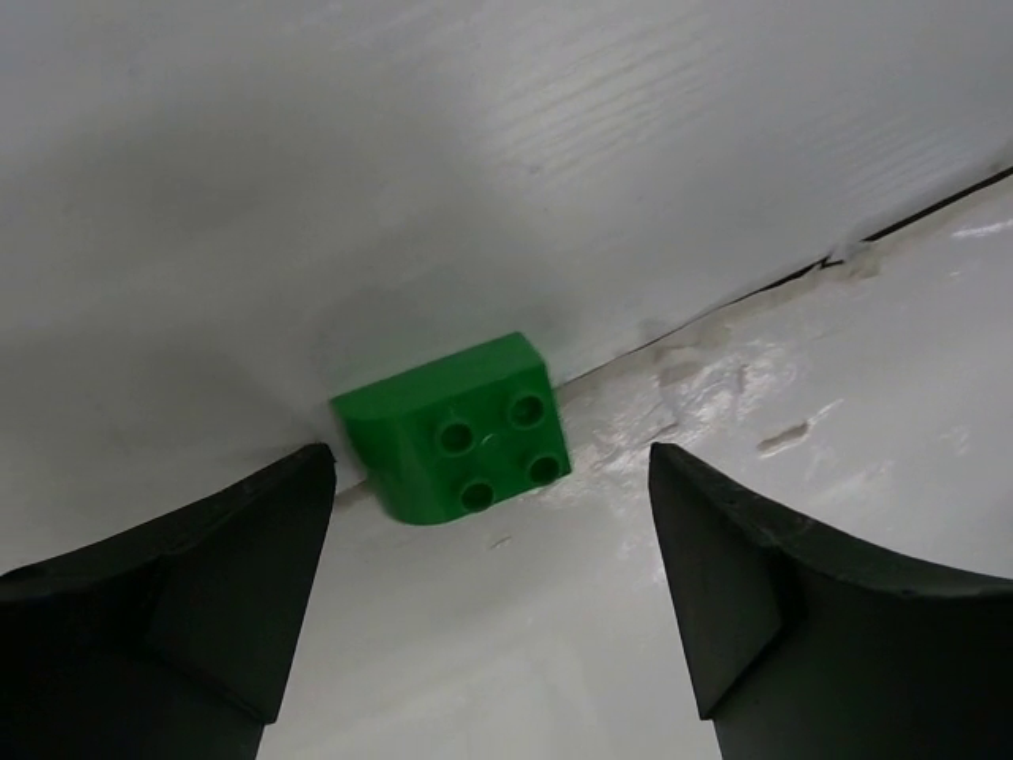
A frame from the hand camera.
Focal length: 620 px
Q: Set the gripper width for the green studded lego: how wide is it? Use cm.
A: 4.6 centimeters
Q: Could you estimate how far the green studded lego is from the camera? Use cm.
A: 13.3 centimeters
